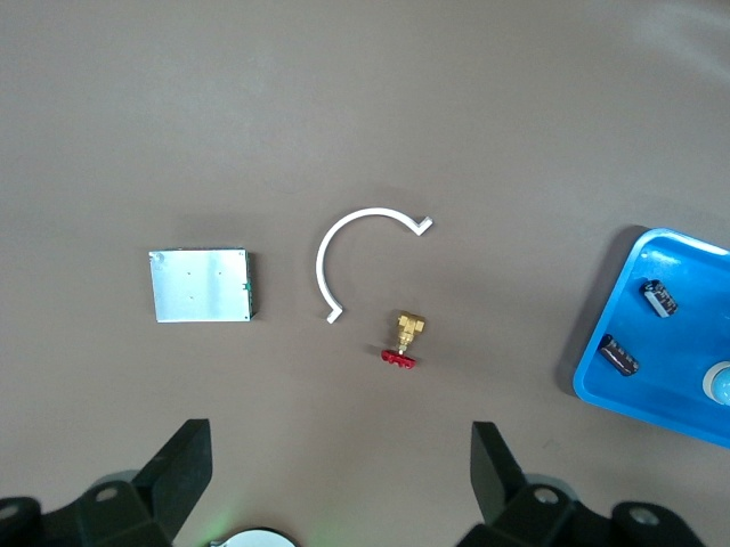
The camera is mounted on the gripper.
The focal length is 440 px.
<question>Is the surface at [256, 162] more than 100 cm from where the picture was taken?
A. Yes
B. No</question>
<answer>B. No</answer>
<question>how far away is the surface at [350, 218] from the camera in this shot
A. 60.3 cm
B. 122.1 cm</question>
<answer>A. 60.3 cm</answer>
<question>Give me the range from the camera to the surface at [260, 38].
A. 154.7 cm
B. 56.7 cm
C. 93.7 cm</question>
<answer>B. 56.7 cm</answer>
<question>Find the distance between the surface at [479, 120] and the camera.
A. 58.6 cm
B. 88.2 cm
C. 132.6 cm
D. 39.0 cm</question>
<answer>A. 58.6 cm</answer>
